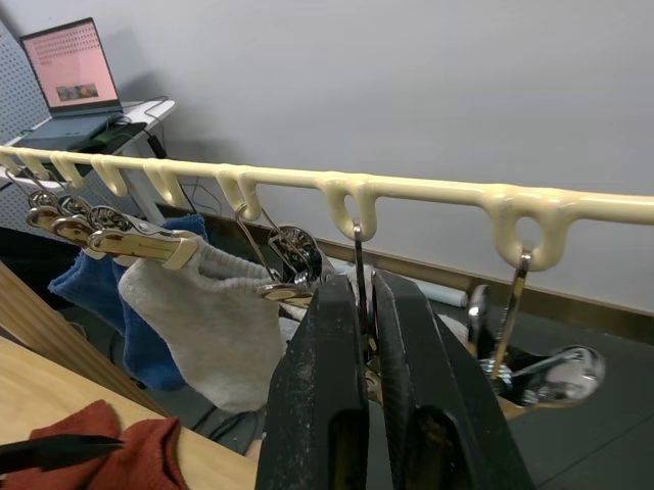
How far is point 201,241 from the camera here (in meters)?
0.199

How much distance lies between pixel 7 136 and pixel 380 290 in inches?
63.19

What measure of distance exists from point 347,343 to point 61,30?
134.5 cm

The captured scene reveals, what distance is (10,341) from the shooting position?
0.466 metres

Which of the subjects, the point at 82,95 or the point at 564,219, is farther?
the point at 82,95

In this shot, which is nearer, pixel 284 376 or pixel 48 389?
pixel 284 376

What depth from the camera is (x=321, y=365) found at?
0.065m

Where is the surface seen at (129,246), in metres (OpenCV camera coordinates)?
(-0.084, 0.002, 0.169)

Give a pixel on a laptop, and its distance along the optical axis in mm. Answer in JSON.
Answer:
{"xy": [72, 76], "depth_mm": 1113}

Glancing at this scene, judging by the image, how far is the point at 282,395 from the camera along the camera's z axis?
0.209 ft

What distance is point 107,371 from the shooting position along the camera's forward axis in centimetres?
54.1

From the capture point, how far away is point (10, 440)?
0.364 m

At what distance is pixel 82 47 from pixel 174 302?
3.793 ft

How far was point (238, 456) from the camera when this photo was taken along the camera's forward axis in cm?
30.8

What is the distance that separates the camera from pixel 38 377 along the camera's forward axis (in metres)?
0.414

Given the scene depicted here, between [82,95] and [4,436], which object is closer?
[4,436]

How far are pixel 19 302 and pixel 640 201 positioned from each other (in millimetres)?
550

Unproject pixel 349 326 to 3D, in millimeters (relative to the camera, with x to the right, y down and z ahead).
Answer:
(4, 16, 74)
